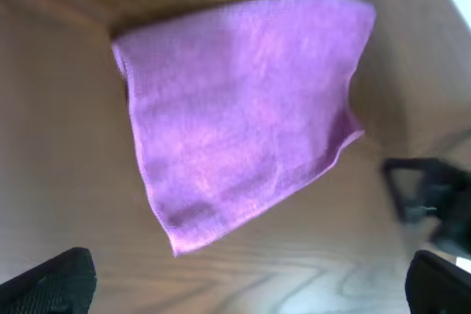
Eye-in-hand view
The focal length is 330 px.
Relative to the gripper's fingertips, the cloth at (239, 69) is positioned 0.3 inches left, 0.3 inches up and 9.0 inches forward.
